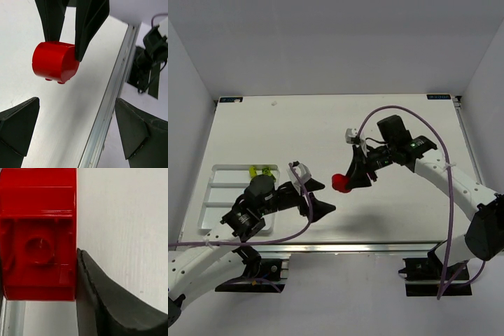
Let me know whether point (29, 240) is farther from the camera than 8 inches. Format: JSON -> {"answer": false}
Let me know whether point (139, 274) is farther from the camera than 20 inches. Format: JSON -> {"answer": false}
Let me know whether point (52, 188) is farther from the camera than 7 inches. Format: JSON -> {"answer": false}
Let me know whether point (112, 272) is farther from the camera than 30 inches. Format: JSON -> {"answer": false}
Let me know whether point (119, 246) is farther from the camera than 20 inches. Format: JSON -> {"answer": false}
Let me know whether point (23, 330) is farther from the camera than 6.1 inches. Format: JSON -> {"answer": true}
